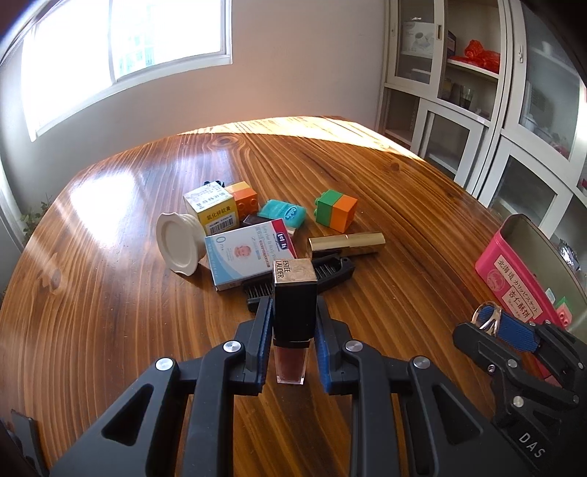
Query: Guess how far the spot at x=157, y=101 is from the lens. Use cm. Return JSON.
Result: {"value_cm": 83.4}
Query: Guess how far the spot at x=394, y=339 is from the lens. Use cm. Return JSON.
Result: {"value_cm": 16.4}
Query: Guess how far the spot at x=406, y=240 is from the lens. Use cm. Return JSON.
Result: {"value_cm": 25.1}
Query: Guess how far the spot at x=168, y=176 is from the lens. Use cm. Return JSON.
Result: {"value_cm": 37.1}
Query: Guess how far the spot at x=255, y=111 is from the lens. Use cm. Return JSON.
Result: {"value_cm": 106.7}
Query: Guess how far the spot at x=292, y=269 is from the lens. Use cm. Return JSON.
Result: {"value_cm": 9.9}
